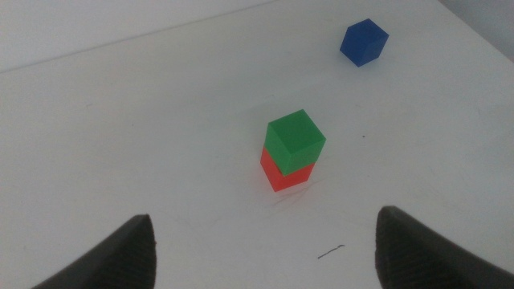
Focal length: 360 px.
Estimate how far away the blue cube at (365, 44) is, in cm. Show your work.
True size ≈ 7.2 cm
Opposite edges: (347, 29), (378, 55)
Apparent size = √((378 − 347)² + (55 − 29)²) = 40 px
Depth = focal length × true size / apparent size = 360 × 7.2 / 40 = 64.8 cm
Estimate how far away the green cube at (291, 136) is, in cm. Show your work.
True size ≈ 6.7 cm
Opposite edges: (279, 118), (309, 164)
Apparent size = √((309 − 279)² + (164 − 118)²) = 55 px
Depth = focal length × true size / apparent size = 360 × 6.7 / 55 = 43.9 cm
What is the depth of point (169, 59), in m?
0.622
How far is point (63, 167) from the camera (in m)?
0.495
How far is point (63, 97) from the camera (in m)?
0.561
